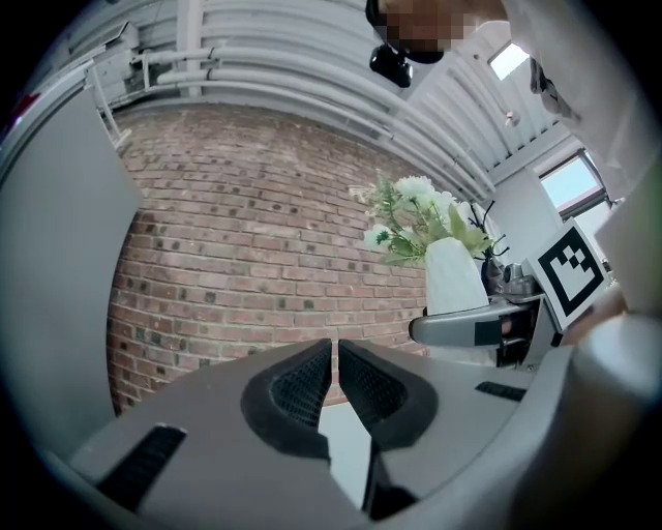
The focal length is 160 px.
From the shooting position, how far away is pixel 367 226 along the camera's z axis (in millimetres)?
829

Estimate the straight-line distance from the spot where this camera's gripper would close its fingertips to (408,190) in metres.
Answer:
0.22

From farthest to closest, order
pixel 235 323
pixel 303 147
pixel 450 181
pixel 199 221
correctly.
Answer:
pixel 450 181 > pixel 303 147 > pixel 199 221 > pixel 235 323

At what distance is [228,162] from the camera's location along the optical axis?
620 millimetres

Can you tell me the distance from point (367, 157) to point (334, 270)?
0.99 meters

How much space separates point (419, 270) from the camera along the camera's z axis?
35.38 inches

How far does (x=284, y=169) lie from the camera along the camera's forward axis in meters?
0.74

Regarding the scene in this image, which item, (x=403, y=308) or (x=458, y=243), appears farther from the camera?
(x=403, y=308)

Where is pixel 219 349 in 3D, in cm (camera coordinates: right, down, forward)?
(-37.4, 29.3, 41.3)

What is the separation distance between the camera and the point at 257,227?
59.2 cm

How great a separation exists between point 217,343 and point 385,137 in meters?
1.88

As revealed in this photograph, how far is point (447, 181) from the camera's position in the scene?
166.9 centimetres

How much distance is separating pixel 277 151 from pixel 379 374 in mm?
1028

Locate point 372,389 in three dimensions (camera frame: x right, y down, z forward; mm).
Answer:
(21, 65, 65)

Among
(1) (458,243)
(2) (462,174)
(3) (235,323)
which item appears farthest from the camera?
(2) (462,174)

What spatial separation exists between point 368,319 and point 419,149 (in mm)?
1663

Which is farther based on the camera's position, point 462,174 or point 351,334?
point 462,174

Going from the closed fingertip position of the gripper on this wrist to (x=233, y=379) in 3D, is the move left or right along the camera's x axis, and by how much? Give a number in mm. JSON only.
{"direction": "left", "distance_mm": 47}

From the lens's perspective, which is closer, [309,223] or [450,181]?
[309,223]

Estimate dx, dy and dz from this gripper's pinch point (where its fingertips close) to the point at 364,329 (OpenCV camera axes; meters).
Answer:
(0.132, 0.243, 0.529)

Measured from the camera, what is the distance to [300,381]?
0.211ft

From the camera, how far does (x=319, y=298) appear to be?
0.61 m

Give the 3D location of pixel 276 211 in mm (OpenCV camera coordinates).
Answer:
(-243, -219, 646)

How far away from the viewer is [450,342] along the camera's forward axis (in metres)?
0.10

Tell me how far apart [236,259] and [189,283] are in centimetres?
19.1

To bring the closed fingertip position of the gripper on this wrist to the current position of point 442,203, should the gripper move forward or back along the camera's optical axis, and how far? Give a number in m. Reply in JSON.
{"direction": "forward", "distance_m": 0.093}

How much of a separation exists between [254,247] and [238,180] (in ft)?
1.17
